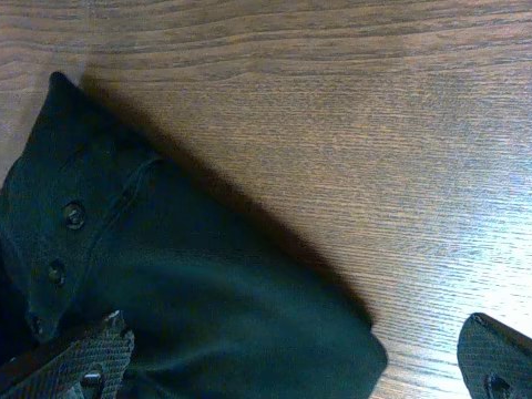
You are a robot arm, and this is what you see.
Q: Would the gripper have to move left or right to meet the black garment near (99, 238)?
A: left
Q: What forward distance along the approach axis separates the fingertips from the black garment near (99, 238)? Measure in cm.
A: roughly 7.4 cm
